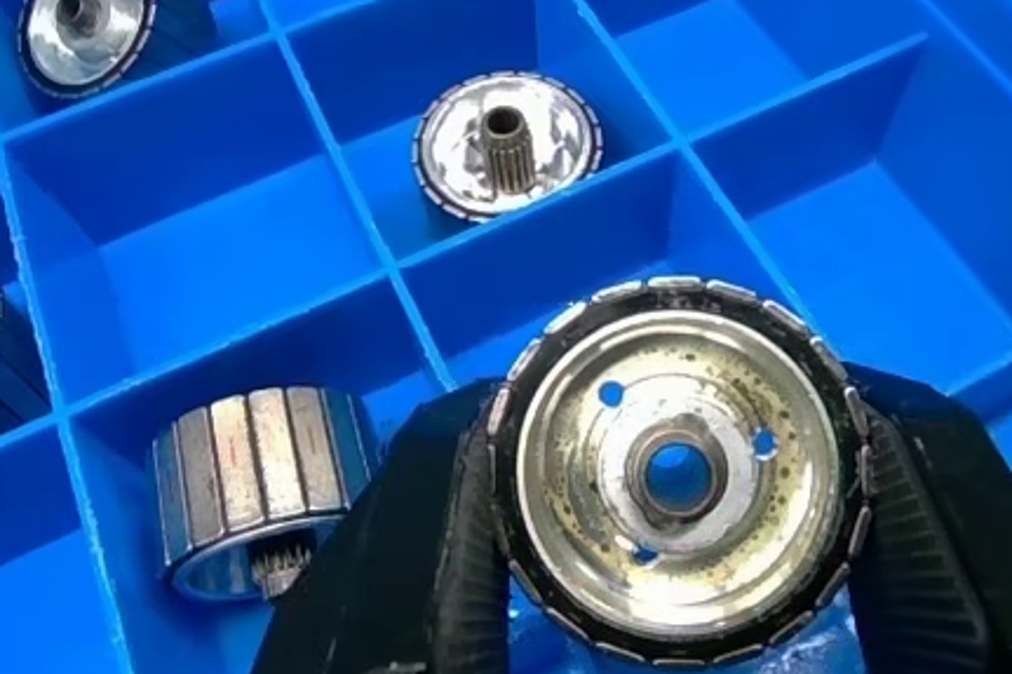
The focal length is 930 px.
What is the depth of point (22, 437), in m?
0.137
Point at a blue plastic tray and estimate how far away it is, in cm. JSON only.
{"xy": [884, 120], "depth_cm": 18.1}
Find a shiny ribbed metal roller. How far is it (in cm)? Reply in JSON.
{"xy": [261, 468], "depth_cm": 13.3}
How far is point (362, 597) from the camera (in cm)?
6.9
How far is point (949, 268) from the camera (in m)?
0.182
